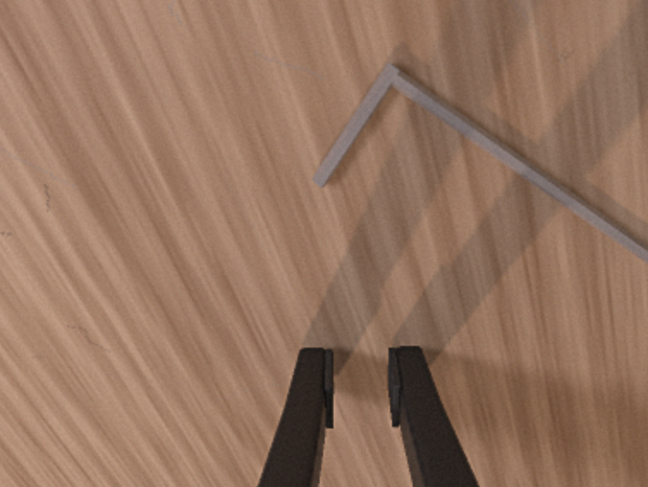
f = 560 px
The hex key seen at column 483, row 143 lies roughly 70 mm from the fingertips.
